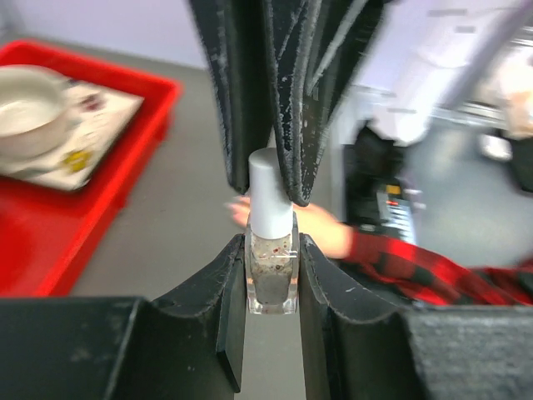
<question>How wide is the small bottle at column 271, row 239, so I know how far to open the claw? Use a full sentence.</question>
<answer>The small bottle at column 271, row 239 measures 2 cm across.</answer>
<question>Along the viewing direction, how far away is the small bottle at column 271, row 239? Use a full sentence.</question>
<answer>The estimated depth of the small bottle at column 271, row 239 from the camera is 12 cm.</answer>
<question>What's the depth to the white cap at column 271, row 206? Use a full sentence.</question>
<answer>The camera sees the white cap at column 271, row 206 at a depth of 11 cm.</answer>
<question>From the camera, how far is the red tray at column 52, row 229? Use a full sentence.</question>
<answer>Looking through the camera, the red tray at column 52, row 229 is about 44 cm away.</answer>
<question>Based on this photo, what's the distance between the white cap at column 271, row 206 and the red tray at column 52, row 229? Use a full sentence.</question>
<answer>distance from the white cap at column 271, row 206 to the red tray at column 52, row 229 is roughly 44 cm</answer>
